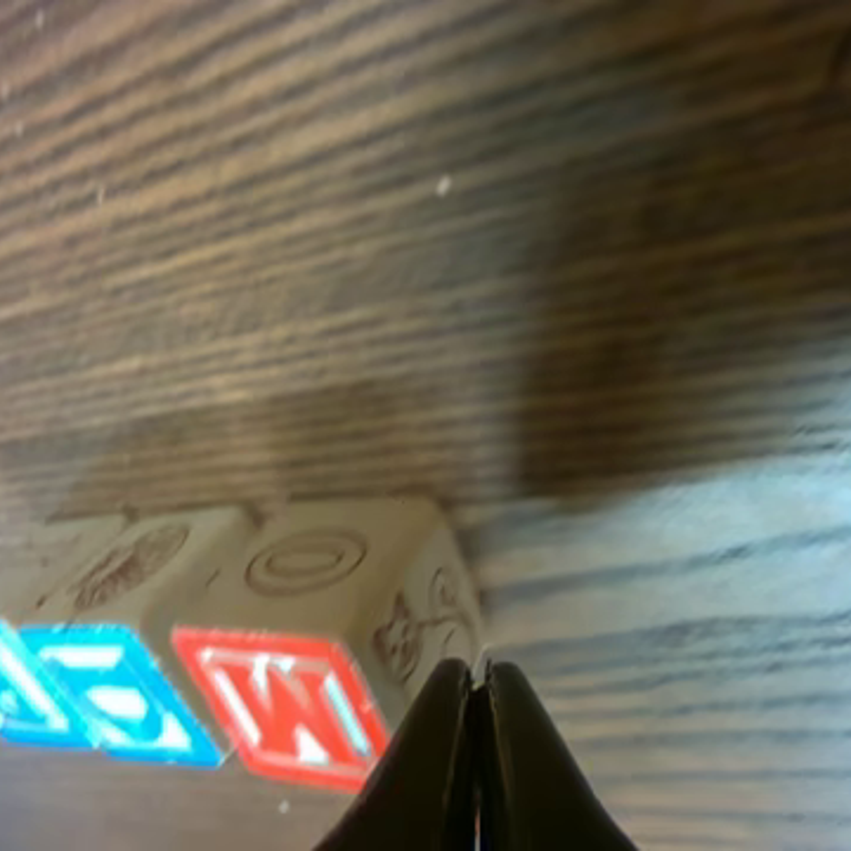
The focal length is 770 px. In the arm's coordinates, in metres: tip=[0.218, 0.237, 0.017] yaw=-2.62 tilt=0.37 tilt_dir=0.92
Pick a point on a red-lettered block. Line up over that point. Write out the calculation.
Red-lettered block: at (282, 686)
Spot straight below the gripper: (531, 562)
Error right in the picture ~ -0.026 m
Error up in the picture ~ -0.006 m
Picture right, in the arm's axes = (cos(yaw), sin(yaw)) = (cos(-2.62), sin(-2.62)) = (-0.867, -0.498)
Picture up, in the arm's axes = (-sin(yaw), cos(yaw)) = (0.498, -0.867)
Move = error right * picture right + error up * picture up = -0.026 * (-0.867, -0.498) + (-0.006) * (0.498, -0.867) = (0.020, 0.018) m
Target = tip + move = (0.218, 0.237) + (0.020, 0.018) = (0.238, 0.255) m
Length of the move = sqrt(0.020**2 + 0.018**2) = 0.027 m
Lined up before the move (within 0.02 m)? 0.027 >= 0.02, so no
